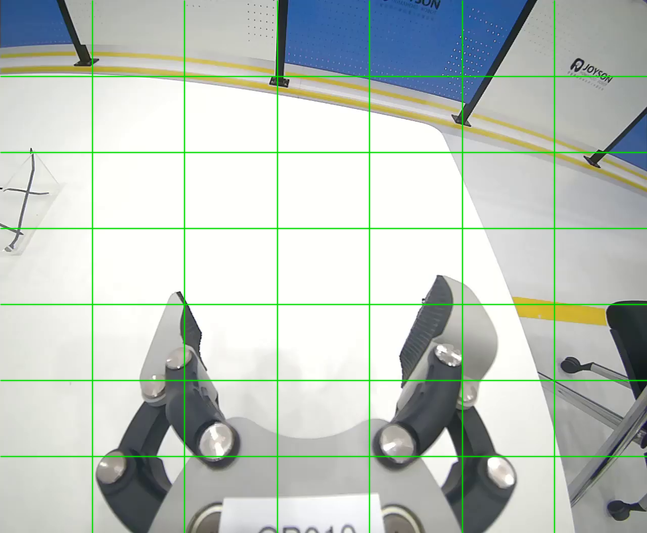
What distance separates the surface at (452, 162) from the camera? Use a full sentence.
The depth of the surface at (452, 162) is 0.39m.
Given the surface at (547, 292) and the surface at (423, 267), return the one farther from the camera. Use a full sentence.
Depth comparison of the surface at (547, 292) and the surface at (423, 267): the farther is the surface at (547, 292).
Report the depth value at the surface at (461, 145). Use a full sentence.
The camera is separated from the surface at (461, 145) by 1.80m.
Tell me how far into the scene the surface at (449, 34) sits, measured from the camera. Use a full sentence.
Judging by eye, the surface at (449, 34) is 1.54m from the camera.
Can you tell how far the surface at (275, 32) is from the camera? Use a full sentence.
From where the picture was taken, the surface at (275, 32) is about 1.63m away.
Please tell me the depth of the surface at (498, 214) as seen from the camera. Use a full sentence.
In this image, the depth of the surface at (498, 214) is roughly 1.43m.
